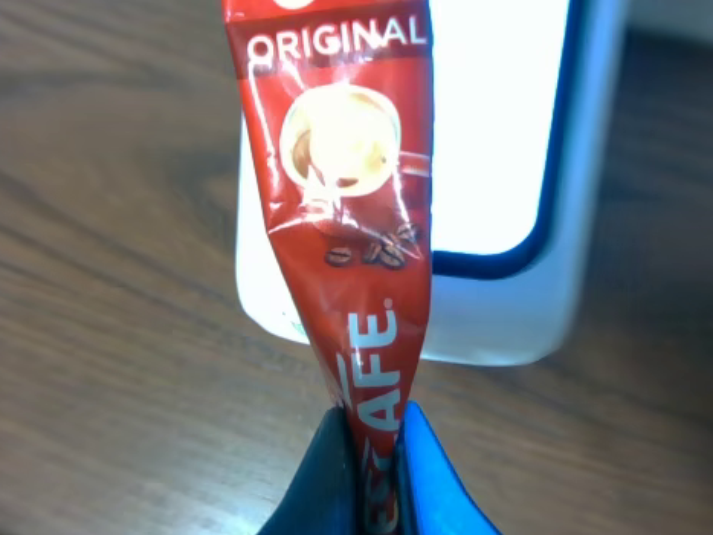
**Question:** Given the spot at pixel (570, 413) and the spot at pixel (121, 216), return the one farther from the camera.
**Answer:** the spot at pixel (121, 216)

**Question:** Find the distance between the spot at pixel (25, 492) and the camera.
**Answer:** 20 cm

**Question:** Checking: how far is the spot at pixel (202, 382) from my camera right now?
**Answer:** 20 cm

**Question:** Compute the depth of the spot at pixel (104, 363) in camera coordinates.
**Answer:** 20 cm

